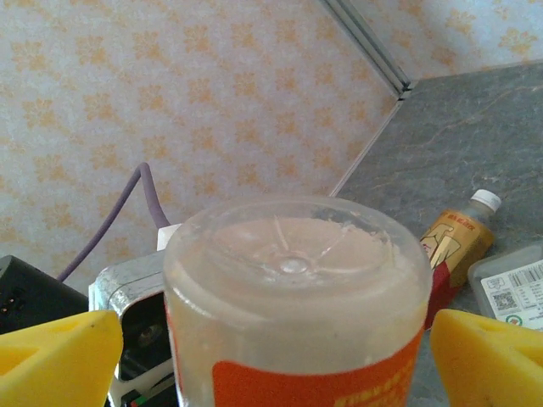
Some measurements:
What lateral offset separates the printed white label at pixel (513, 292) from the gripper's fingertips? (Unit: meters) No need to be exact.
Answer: right: 0.23m
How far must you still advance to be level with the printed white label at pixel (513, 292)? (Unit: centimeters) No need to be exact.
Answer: 17cm
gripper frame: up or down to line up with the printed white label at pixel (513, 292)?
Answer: down
